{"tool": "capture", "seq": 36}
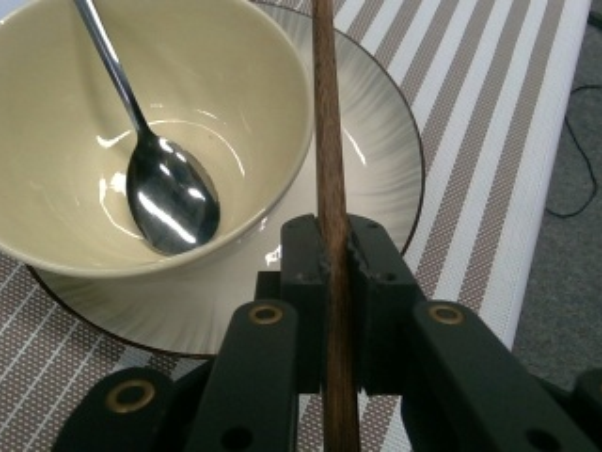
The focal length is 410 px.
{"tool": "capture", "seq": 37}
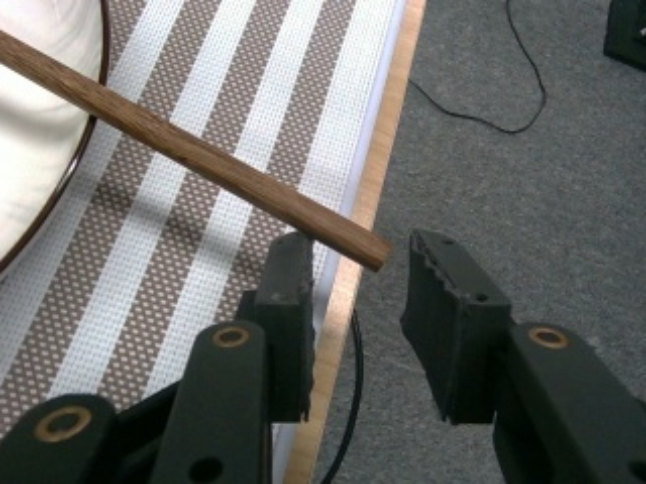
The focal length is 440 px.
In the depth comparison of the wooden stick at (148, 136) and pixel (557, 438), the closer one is pixel (557, 438).
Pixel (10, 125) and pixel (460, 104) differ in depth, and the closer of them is pixel (10, 125).
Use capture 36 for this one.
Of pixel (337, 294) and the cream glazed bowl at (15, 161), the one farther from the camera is the cream glazed bowl at (15, 161).
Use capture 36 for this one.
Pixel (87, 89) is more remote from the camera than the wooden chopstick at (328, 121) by 1.9 inches.
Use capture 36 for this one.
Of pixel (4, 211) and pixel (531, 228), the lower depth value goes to pixel (4, 211).
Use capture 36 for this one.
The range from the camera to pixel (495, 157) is 9.1 inches.
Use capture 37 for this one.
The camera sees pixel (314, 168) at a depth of 5.6 inches.
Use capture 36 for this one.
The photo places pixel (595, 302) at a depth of 35.7 inches.
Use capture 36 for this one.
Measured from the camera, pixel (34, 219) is 5.7 inches away.
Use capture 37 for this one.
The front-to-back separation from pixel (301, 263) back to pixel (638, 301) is 31.7 inches.
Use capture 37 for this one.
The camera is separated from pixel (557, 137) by 38.1 inches.
